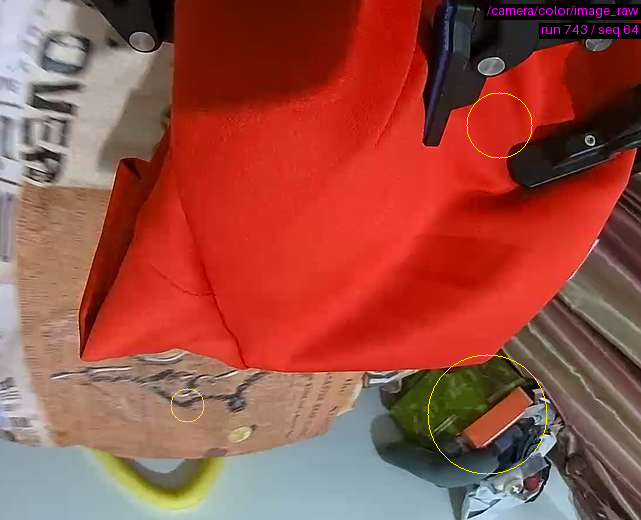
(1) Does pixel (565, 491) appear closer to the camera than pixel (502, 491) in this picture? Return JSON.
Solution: {"value": false}
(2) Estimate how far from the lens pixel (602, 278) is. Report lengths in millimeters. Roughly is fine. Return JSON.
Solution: {"value_mm": 1210}
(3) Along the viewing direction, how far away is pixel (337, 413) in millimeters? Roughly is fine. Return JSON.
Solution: {"value_mm": 467}
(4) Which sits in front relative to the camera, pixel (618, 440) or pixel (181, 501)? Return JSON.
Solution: {"value": "pixel (181, 501)"}
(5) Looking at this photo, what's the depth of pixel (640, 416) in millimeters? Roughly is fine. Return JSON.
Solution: {"value_mm": 1001}
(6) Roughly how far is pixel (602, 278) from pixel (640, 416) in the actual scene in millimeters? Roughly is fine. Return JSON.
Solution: {"value_mm": 703}
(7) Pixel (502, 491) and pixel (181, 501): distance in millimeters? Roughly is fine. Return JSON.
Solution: {"value_mm": 1172}
